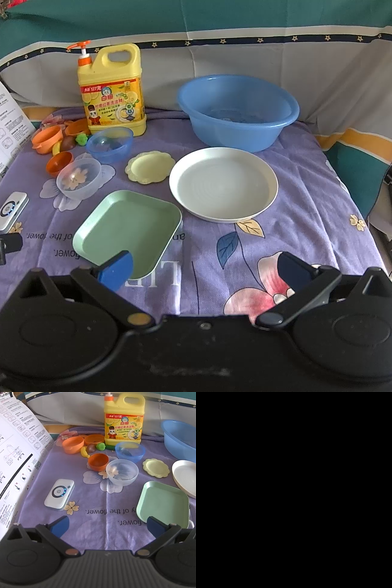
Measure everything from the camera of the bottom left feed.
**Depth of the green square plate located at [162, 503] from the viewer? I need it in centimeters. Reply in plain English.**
In camera coordinates, the green square plate located at [162, 503] has a depth of 28.8 centimeters.

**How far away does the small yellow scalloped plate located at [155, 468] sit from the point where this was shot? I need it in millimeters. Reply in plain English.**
The small yellow scalloped plate located at [155, 468] lies at roughly 378 millimeters from the camera.

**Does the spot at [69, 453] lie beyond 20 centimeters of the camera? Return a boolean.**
True

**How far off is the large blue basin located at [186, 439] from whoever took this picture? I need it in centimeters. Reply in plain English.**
The z-distance from the camera to the large blue basin located at [186, 439] is 46.5 centimeters.

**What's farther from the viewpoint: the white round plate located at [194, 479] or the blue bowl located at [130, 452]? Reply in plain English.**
Ranking the white round plate located at [194, 479] and the blue bowl located at [130, 452] by depth, the farther comes out as the blue bowl.

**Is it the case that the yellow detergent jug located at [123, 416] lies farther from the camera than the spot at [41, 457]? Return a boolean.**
False

